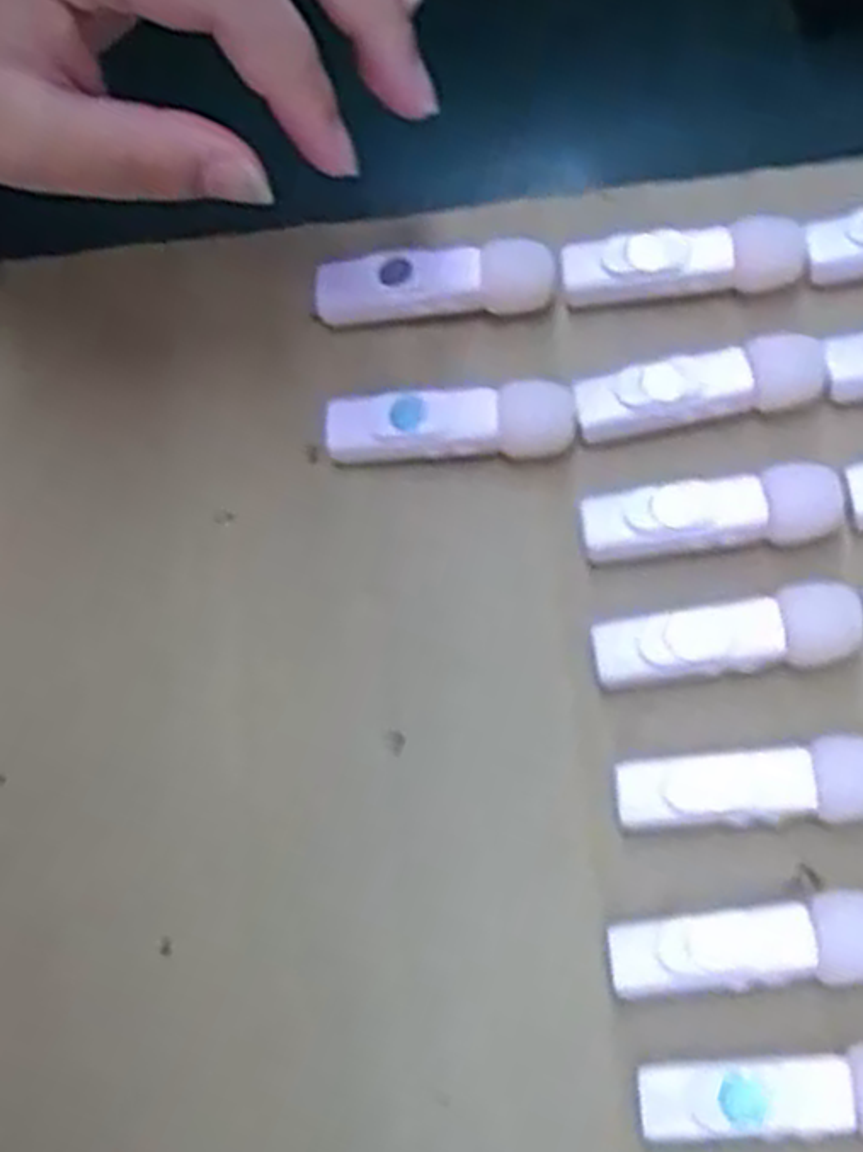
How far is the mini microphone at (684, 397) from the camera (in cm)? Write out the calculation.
Edge pixels: (576, 409), (826, 365)
True size parallel to the image plane ≈ 6.7 cm
Apparent size = √((826 − 576)² + (409 − 365)²) = 254 px
Focal length ≈ 1340 px
Depth = focal length × true size ÷ apparent size = 1340 × 6.7 ÷ 254 = 35.3 cm
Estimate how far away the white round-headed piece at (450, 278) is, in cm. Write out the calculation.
Edge pixels: (314, 291), (556, 275)
True size parallel to the image plane ≈ 6.7 cm
Apparent size = √((556 − 314)² + (291 − 275)²) = 243 px
Depth = focal length × true size ÷ apparent size = 1340 × 6.7 ÷ 243 = 36.9 cm
